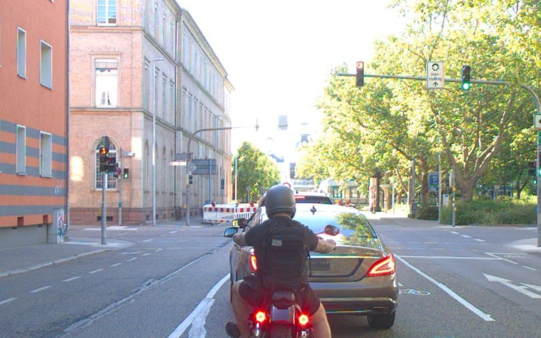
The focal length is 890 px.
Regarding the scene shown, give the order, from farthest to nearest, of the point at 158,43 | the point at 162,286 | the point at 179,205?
the point at 179,205 → the point at 158,43 → the point at 162,286

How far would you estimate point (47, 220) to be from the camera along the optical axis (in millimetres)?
29606

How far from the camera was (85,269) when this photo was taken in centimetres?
2052

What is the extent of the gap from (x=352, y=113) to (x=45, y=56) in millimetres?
50121

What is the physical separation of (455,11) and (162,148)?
34093 mm

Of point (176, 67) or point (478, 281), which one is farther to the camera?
point (176, 67)

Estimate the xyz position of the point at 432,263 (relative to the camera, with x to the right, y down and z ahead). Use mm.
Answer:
(3955, 2209, 21685)

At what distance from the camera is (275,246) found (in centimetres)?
707

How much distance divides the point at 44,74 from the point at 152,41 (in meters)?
21.8

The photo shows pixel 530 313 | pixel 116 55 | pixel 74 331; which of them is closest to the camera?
pixel 74 331

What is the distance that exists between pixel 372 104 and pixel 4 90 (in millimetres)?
47218

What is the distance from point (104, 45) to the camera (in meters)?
49.0

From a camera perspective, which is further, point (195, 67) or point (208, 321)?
point (195, 67)

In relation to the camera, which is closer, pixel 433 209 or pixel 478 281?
pixel 478 281

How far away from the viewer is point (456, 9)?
23628mm

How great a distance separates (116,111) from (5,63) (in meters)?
23.4

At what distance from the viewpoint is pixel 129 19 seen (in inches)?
1929

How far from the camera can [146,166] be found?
5112 cm

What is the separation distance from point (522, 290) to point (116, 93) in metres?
37.1

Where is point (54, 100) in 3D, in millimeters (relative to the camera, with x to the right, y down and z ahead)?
(-7123, -2159, 30167)

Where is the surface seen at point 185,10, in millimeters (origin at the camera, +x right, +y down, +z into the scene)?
(-5660, -10109, 60933)

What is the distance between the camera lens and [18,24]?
2657cm

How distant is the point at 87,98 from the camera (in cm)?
4896
